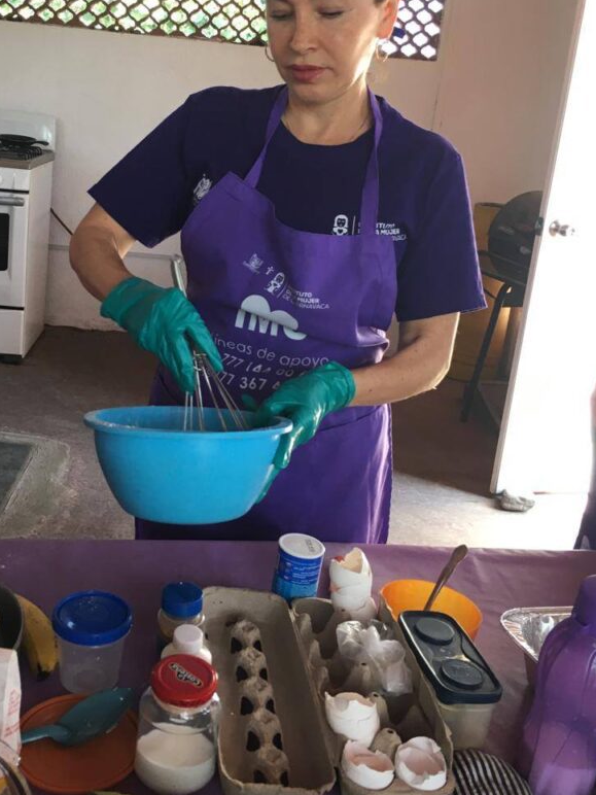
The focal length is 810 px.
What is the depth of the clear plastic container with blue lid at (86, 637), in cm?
82.6
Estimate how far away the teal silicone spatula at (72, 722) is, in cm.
76.0
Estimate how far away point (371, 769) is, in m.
0.713
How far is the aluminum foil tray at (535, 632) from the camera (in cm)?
96.4
